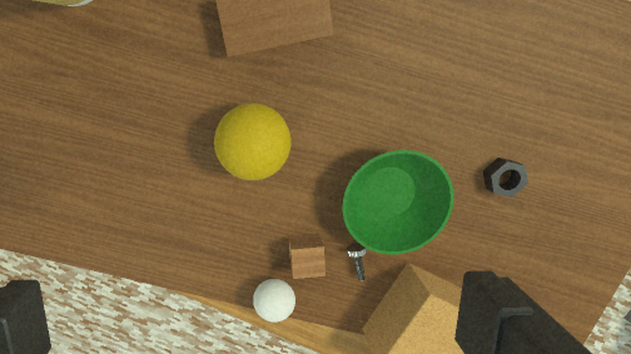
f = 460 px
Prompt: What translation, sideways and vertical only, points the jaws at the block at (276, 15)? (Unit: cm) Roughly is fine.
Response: right by 2 / up by 8

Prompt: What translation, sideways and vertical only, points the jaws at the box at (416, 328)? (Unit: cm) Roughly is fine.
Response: right by 15 / down by 19

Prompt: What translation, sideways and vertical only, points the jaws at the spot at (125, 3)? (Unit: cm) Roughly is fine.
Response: left by 11 / up by 9

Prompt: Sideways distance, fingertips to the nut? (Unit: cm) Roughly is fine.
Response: right by 25

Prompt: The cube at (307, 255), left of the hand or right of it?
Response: right

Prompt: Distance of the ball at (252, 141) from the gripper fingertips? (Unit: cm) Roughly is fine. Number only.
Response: 27

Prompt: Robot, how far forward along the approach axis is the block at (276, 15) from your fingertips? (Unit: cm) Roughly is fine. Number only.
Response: 31

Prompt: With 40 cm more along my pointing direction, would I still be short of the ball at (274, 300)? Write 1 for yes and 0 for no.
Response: 0

